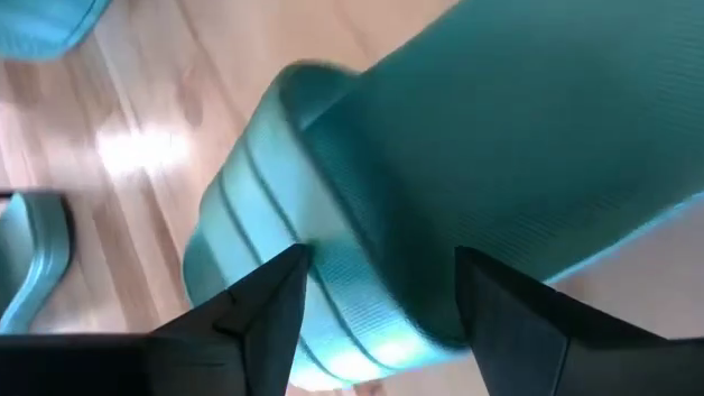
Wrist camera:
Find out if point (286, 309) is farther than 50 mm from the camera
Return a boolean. true
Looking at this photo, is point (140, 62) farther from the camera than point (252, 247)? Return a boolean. true
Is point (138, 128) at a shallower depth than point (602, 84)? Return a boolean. false
